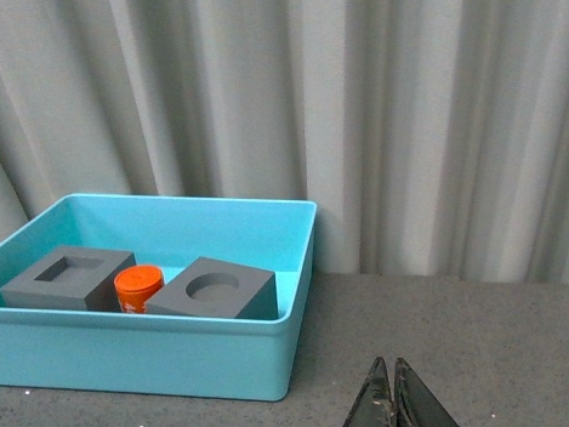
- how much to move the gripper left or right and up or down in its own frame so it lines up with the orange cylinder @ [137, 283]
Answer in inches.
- 7.9in to the left; 7.1in down
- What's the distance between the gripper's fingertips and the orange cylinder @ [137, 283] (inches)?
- 16.3in
